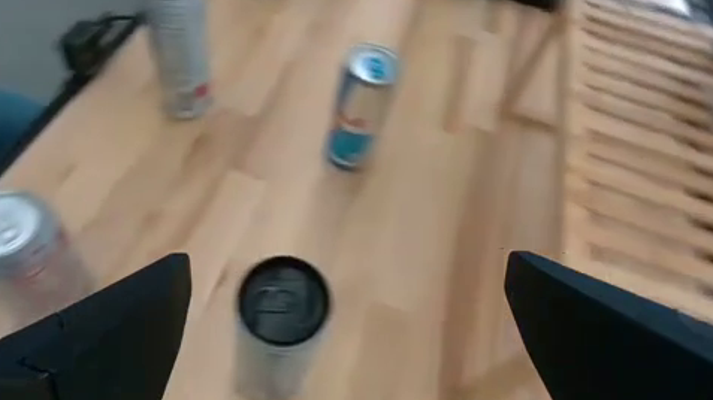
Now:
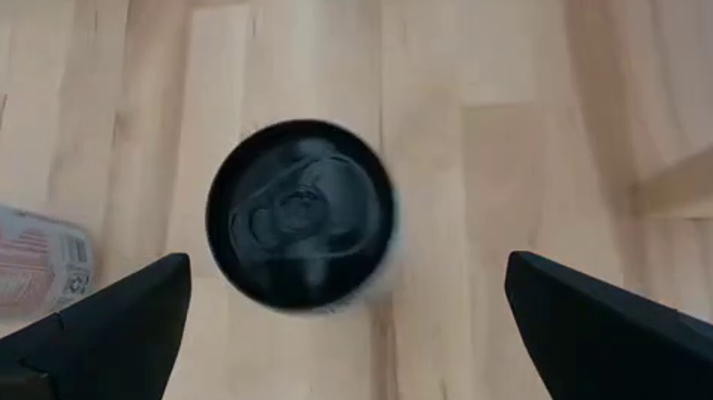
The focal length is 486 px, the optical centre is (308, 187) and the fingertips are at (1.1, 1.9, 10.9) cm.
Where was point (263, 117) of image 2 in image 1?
[245, 258]
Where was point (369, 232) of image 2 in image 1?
[312, 321]
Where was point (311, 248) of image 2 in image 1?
[283, 318]
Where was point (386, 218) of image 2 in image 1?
[320, 320]
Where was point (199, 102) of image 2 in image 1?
[207, 230]
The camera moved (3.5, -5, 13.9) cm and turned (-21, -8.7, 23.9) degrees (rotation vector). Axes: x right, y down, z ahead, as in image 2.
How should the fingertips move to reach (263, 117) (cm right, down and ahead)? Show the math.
Match in image 1: (245, 258)
Lens distortion: small
Without the rotation = (245, 258) rotated by (21, 8.7, -23.9) degrees = (315, 87)
Disparity in x = 315 − 263 = 52 px
Pixels from centre = 315 − 308 = 7 px
Depth = (focal length × move right − pixels from centre × move ahead) / disparity = (486 × 3.5 − 7 × 13.9) / 52 = (1701 − 97.3) / 52 = 1603.7 / 52 = 30.8 cm
Right of the camera = (x − centre x) × depth / focal length = (263 − 308) × 30.8 / 486 = -2.9 cm
Down from the camera = (y − centre y) × depth / focal length = (117 − 187) × 30.8 / 486 = -4.4 cm
Offset = (right, down, depth) − fingertips = (-2.9, -4.4, 30.8) − (1.1, 1.9, 10.9) = (-4.0, -6.3, 19.9) cm
If I closed now, would that point be between the fingertips? no
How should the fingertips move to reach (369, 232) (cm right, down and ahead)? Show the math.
Match in image 1: (312, 321)
Lens distortion: small
Without the rotation = (312, 321) rotated by (21, 8.7, -23.9) degrees = (401, 117)
Disparity in y = 117 − 232 = -115 px
Pixels from centre = 117 − 187 = -70 px
Depth = (focal length × move down − pixels from centre × move ahead) / disparity = (486 × (-5) − (-70) × 13.9) / (-115) = (-2430 − (-973)) / (-115) = -1457 / (-115) = 12.7 cm
Right of the camera = (x − centre x) × depth / focal length = (369 − 308) × 12.7 / 486 = 1.6 cm
Down from the camera = (y − centre y) × depth / focal length = (232 − 187) × 12.7 / 486 = 1.2 cm
Offset = (right, down, depth) − fingertips = (1.6, 1.2, 12.7) − (1.1, 1.9, 10.9) = (0.5, -0.7, 1.8) cm
If I closed now, would that point be between the fingertips? no
